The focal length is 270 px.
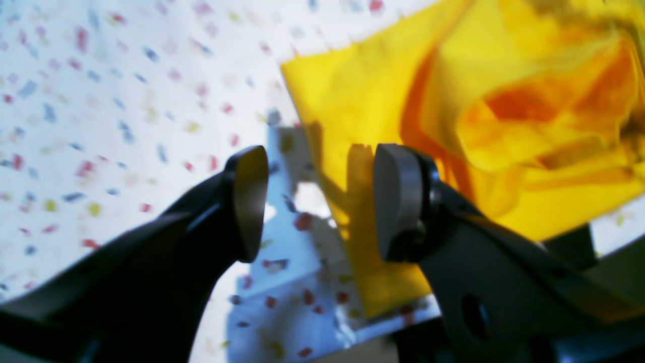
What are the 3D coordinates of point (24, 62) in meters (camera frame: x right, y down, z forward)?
(-0.246, -0.099, 0.216)

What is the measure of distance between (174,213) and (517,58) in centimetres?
22.0

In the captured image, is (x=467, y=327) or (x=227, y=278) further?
(x=227, y=278)

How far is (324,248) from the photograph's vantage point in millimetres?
195

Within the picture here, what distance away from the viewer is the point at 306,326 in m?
0.192

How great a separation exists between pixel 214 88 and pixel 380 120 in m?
0.126

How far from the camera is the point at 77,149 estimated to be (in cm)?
21.1

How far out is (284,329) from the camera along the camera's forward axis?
193 mm

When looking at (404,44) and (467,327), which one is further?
(404,44)

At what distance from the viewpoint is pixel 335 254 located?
19.4 centimetres

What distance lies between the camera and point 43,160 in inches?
8.37

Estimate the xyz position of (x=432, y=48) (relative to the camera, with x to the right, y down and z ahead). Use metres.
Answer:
(0.073, -0.095, 0.191)

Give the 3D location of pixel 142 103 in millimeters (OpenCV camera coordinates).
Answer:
(-143, -62, 210)

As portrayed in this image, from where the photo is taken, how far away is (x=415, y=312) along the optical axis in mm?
188

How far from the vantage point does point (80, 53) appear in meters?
0.214

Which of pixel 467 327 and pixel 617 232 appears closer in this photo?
pixel 467 327

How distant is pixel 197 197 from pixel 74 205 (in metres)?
0.202

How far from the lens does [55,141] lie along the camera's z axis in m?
0.213

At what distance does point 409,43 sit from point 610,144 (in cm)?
14.6

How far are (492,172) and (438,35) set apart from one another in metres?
0.102
